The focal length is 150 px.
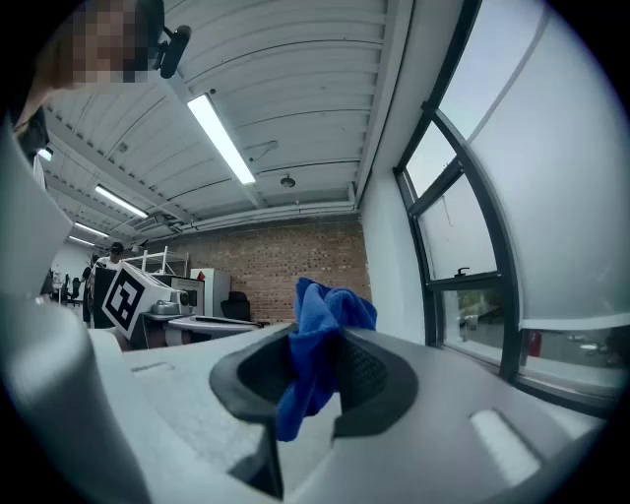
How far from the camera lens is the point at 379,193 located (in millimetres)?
1790

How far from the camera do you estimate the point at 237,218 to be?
260.7 cm

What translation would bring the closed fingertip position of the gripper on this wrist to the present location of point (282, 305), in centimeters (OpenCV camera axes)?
(-62.2, 92.5, 241.9)

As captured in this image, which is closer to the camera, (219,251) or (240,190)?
(240,190)

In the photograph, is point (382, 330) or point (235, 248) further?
point (235, 248)

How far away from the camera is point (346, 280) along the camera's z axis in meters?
2.58

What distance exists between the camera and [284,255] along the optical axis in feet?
8.99

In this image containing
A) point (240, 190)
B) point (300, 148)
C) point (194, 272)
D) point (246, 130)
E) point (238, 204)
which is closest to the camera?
point (246, 130)

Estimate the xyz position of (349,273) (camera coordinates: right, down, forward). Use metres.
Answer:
(0.585, 0.398, 2.603)

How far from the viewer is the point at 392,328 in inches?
62.12

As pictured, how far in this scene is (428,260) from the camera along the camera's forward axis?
4.410 feet

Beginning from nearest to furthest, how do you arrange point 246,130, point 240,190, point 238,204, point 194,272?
point 246,130 → point 194,272 → point 240,190 → point 238,204

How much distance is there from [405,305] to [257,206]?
9.179 feet

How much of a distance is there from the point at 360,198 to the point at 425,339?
2485mm

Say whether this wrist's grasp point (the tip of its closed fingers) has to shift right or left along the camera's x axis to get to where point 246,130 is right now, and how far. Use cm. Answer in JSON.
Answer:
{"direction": "left", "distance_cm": 81.8}

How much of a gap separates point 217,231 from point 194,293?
95.08 inches

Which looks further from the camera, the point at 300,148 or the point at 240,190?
the point at 240,190

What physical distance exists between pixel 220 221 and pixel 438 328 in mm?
3829

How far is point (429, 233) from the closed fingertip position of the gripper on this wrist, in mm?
1702

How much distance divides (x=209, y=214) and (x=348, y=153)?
10.256 feet

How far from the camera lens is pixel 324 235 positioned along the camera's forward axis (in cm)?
279.7

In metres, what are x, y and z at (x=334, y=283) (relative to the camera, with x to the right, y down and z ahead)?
(0.299, 0.584, 2.573)

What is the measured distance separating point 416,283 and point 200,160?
3.19m

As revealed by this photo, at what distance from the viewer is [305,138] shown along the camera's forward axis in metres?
1.59

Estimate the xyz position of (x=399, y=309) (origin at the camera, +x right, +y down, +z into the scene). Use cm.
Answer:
(89.3, 64.0, 143.9)

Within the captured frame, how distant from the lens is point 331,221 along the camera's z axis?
286.0 cm

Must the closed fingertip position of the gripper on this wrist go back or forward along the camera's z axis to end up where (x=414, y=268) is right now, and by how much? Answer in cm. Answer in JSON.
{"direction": "forward", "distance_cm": 132.7}
